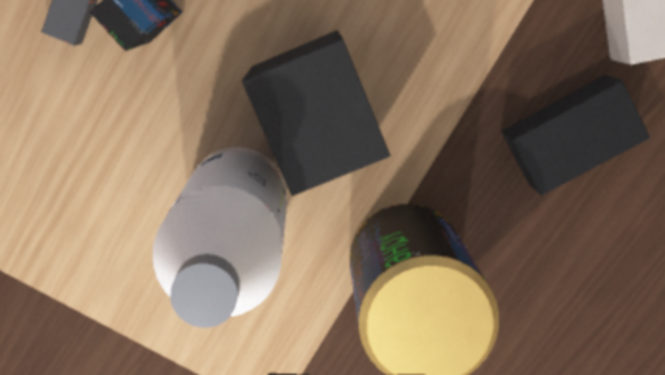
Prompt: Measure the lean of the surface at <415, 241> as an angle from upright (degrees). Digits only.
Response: 0

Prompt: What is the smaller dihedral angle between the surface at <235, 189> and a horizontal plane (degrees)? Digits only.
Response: 89

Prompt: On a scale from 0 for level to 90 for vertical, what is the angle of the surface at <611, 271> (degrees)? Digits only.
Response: 0

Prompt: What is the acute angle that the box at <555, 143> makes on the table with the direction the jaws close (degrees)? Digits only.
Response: 30

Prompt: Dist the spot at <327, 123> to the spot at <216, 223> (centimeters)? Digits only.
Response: 8.5

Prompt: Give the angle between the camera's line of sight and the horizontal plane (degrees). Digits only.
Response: 76

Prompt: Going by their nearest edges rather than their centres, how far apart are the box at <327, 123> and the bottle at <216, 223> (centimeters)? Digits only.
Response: 1.0

